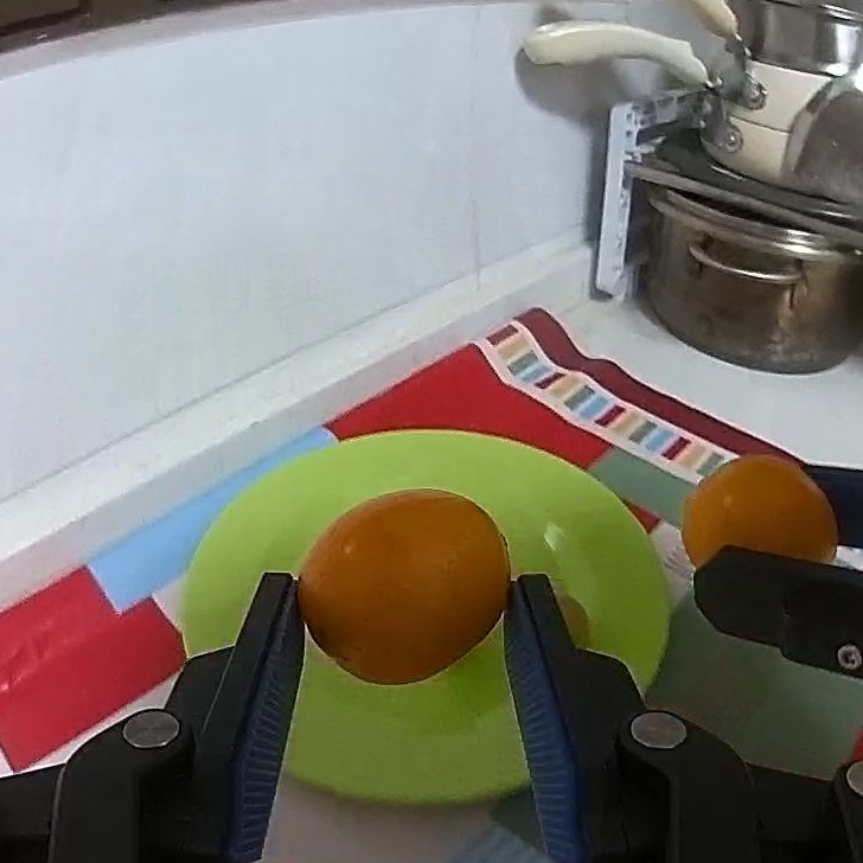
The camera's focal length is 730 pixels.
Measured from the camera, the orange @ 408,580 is 10.8 centimetres away.
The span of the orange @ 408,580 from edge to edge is 3.4 centimetres.
